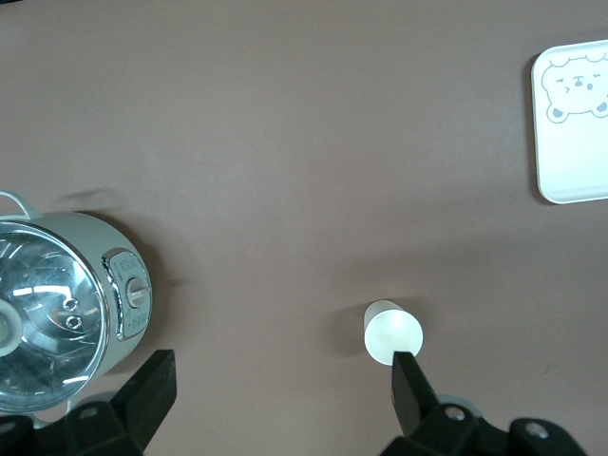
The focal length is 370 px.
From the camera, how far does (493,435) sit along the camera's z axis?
0.101 m

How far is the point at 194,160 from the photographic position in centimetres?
55.4

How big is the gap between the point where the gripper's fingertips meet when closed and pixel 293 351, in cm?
43.4

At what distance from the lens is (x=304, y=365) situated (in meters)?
0.581

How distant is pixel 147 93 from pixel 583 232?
684 millimetres

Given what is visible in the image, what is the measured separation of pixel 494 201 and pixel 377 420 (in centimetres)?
38.6

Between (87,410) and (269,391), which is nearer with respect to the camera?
(87,410)

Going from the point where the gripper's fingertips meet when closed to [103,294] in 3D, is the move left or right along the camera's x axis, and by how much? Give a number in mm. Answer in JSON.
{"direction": "left", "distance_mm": 241}

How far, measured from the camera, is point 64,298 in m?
0.492

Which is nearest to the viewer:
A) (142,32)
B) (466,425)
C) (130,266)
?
(466,425)

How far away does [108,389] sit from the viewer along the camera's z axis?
596 millimetres

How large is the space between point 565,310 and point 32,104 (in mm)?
870

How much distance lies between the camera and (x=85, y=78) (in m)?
0.547

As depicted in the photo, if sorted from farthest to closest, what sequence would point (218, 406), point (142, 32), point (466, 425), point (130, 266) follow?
point (218, 406) > point (142, 32) > point (130, 266) > point (466, 425)

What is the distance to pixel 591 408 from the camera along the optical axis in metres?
0.573

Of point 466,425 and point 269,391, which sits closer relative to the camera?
point 466,425

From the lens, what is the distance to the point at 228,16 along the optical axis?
1.744 ft

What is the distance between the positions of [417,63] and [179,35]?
35.1cm

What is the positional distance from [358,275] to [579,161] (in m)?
0.362

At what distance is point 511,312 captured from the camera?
56.2cm

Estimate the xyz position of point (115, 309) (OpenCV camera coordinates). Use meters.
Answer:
(-0.244, 0.098, 0.467)

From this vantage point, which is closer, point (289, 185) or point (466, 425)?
point (466, 425)

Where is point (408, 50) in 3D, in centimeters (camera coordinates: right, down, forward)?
(14.7, -26.2, 52.9)

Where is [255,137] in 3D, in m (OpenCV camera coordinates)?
(-0.077, -0.141, 0.548)

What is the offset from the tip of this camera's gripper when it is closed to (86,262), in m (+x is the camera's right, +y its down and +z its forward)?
(-0.257, -0.025, 0.280)

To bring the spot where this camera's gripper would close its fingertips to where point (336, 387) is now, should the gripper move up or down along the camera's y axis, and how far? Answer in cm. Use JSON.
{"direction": "down", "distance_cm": 18.4}

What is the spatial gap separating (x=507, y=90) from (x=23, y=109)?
28.45 inches
